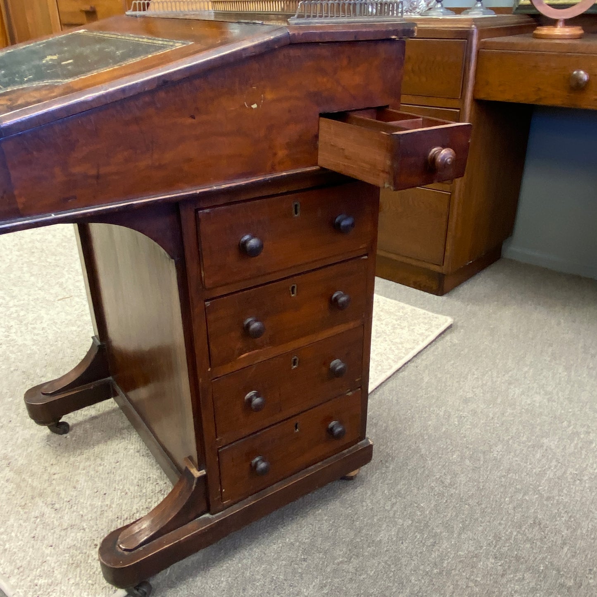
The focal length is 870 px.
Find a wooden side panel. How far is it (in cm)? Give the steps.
Pixel: (202, 127)
Opposite edges: (13, 183), (398, 67)
Size in pixels = √((398 − 13)² + (183 − 67)²) = 402 px
Physical size ≈ 53.7 cm
Depth = focal length × physical size ÷ size in pixels = 870 × 53.7 ÷ 402 = 116.2 cm
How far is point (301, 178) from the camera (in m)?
1.28
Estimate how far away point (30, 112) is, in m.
1.04
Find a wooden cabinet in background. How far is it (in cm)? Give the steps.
Pixel: (491, 175)
Opposite edges: (438, 292), (472, 20)
Size in pixels = √((472 − 438)² + (292 − 20)²) = 274 px
Physical size ≈ 71.5 cm
Depth = focal length × physical size ÷ size in pixels = 870 × 71.5 ÷ 274 = 227.0 cm
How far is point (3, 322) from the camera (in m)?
2.18
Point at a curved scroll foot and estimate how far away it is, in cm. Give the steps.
Pixel: (72, 391)
Opposite edges: (33, 419), (107, 363)
Size in pixels = √((107 − 33)² + (419 − 363)²) = 93 px
Physical size ≈ 18.6 cm
Depth = focal length × physical size ÷ size in pixels = 870 × 18.6 ÷ 93 = 174.0 cm
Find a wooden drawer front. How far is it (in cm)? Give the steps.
Pixel: (284, 232)
Opposite edges: (201, 252), (375, 209)
Size in pixels = √((375 − 201)² + (252 − 209)²) = 179 px
Physical size ≈ 26.9 cm
Depth = focal length × physical size ÷ size in pixels = 870 × 26.9 ÷ 179 = 130.7 cm
